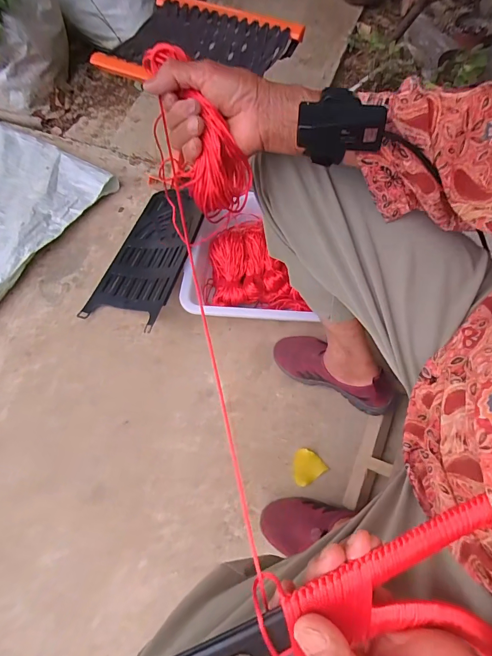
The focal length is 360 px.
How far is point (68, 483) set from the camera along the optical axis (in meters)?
0.708

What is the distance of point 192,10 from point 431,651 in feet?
3.350

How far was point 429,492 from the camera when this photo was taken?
12.95 inches

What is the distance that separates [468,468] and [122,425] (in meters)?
0.630

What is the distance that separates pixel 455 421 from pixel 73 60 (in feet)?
5.554

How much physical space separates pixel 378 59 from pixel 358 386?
33.80 inches

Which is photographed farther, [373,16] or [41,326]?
[373,16]

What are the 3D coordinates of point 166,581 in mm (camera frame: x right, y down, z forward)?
(-128, 423, 642)

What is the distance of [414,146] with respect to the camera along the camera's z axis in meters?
0.282

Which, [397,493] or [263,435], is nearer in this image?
[397,493]

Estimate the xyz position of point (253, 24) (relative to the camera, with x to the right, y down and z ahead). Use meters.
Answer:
(0.018, -0.594, 0.678)

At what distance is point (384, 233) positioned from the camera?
14.91 inches

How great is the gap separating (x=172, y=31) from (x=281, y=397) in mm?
781

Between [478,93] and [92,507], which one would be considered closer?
[478,93]

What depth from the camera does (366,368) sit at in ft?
1.908

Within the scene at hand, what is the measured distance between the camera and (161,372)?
2.575 ft

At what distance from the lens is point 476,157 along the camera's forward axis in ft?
0.925

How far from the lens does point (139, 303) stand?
76.4 centimetres

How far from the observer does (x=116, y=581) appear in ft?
2.147

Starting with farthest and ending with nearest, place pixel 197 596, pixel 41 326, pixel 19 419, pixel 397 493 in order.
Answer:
pixel 41 326 > pixel 19 419 > pixel 397 493 > pixel 197 596

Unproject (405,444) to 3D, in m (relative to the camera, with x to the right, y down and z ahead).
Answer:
(0.162, 0.117, 0.356)

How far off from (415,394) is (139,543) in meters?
0.564

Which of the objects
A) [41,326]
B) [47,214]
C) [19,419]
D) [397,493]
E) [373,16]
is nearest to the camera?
[397,493]
